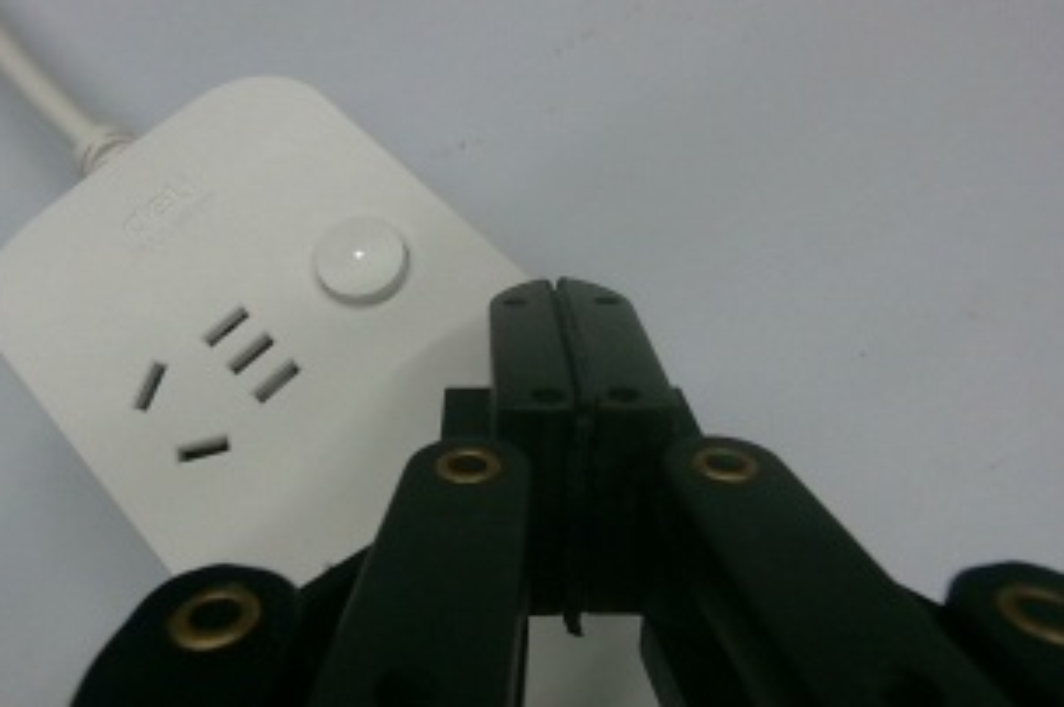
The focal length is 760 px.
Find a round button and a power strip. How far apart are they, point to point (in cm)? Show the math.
Round button: pixel (362, 250), depth ≈ 11.9 cm
Power strip: pixel (239, 295), depth ≈ 11.9 cm
Offset in the image plane ≈ 2.1 cm
Depth offset = 11.9 − 11.9 = 0.0 cm
Total distance = √(offset in the image plane² + depth offset²) = √(2.1² + 0.0²) = 2.1 cm
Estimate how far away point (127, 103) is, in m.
0.173
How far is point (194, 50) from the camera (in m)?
0.177
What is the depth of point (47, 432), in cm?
14.6
